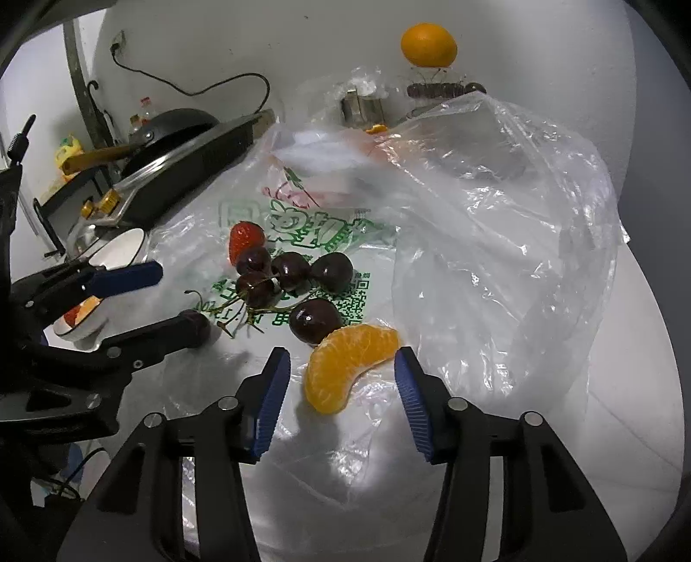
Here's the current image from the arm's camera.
Q: Does the strawberry @ (x=245, y=234) have to move farther from or closer to the camera to get to the orange segment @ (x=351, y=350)?
A: closer
Q: Ignoring horizontal offset, is the strawberry @ (x=245, y=234) down or up from the orange segment in the frame?
A: up
Q: To reach the orange segment, which way would the strawberry @ (x=245, y=234) need to slide across the image, right or left?
A: right
